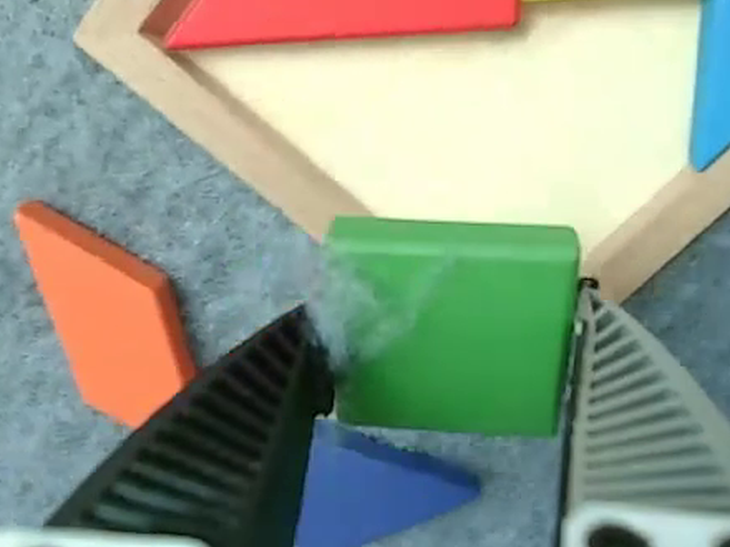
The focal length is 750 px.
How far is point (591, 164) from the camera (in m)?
0.154
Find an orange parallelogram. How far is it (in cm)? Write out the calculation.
Pixel: (108, 309)
Opposite edges: (53, 325), (169, 278)
Size in the image = sqrt((169 - 53)**2 + (325 - 278)**2) = 125 px
Actual size ~ 2.8 cm
Depth = focal length * actual size / size in the image = 750 * 2.8 / 125 = 16.8 cm
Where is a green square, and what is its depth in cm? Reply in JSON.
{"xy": [455, 343], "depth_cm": 12.4}
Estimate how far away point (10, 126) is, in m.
0.161
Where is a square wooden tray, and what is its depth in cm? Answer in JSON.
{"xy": [214, 133], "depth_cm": 15.1}
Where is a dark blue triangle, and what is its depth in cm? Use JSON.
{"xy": [364, 496], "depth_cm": 17.6}
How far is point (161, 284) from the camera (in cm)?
16.5
